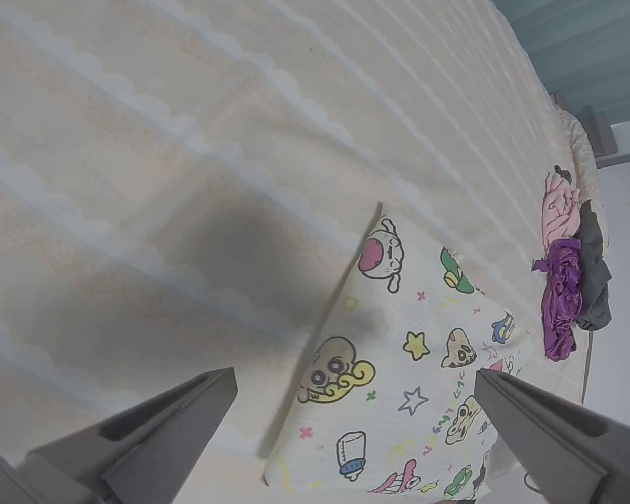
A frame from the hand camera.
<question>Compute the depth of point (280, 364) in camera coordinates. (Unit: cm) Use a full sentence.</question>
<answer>The camera is separated from point (280, 364) by 16.1 centimeters.</answer>
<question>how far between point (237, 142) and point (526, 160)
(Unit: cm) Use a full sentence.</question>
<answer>The 3D distance between point (237, 142) and point (526, 160) comes to 58.2 centimeters.</answer>
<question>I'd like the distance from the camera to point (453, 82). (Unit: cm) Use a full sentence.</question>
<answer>In this image, the depth of point (453, 82) is roughly 30.8 centimeters.</answer>
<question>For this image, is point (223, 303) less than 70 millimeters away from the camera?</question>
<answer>No</answer>
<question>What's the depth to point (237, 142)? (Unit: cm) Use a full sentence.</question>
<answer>The range from the camera to point (237, 142) is 16.1 centimeters.</answer>
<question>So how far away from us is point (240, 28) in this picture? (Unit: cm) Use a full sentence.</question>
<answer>The camera is separated from point (240, 28) by 16.4 centimeters.</answer>
